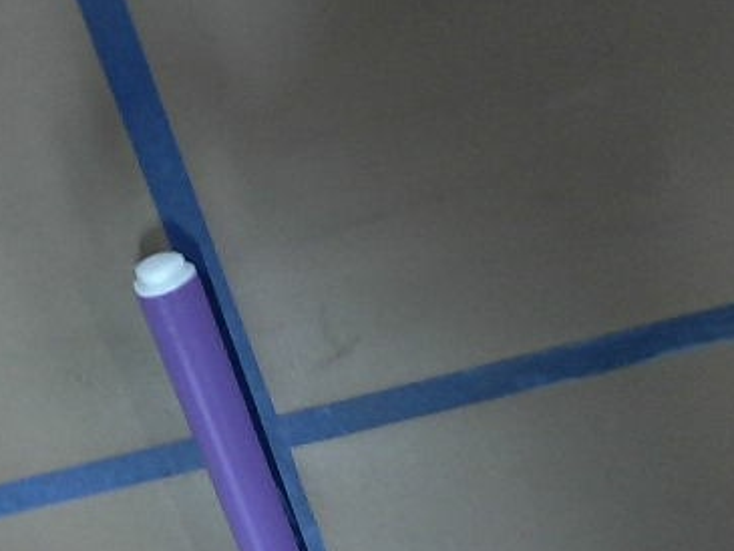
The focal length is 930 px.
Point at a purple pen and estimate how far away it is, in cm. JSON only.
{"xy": [177, 312], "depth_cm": 20.5}
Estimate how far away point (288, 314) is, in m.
0.212
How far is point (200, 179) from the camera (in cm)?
20.0
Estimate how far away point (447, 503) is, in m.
0.231
